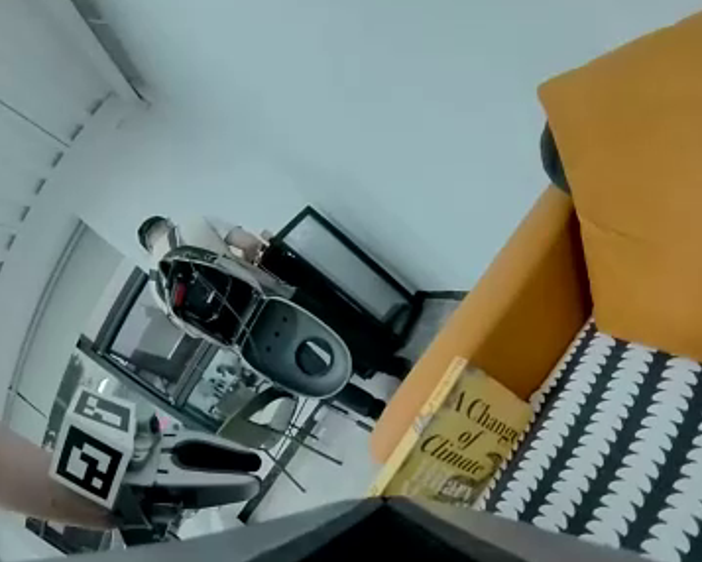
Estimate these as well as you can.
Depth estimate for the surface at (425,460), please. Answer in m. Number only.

0.333

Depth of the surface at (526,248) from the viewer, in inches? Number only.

16.8

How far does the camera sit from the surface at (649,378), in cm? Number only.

24.0

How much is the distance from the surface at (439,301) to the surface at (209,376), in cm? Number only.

180.7

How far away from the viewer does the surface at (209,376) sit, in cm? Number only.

217.3

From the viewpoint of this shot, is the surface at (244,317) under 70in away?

Yes

